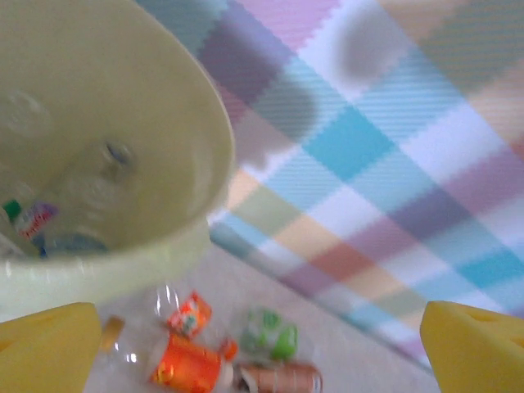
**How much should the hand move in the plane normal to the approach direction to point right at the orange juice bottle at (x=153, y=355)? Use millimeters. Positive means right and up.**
-124, -263

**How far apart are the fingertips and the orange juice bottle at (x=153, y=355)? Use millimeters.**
348

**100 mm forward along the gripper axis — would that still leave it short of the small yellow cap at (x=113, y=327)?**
yep

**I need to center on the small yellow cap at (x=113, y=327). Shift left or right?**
left

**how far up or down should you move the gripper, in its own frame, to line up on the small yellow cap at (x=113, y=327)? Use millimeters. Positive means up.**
-228

